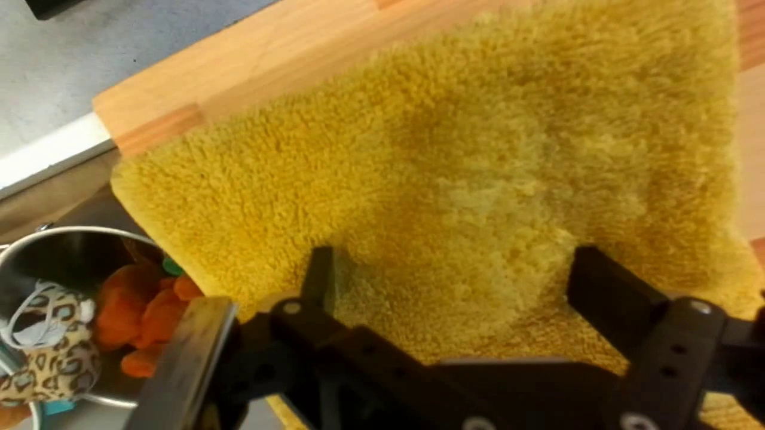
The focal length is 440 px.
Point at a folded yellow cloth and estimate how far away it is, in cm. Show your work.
Pixel: (388, 160)
Edges: (146, 231), (735, 171)
Apparent size = √((735 - 146)² + (231 - 171)²) = 592 px
Actual size ≈ 19.0 cm
Depth = focal length × actual size / apparent size = 440 × 19.0 / 592 = 14.1 cm
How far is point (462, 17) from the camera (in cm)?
13.8
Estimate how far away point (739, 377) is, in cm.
11.2
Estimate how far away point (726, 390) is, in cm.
11.5
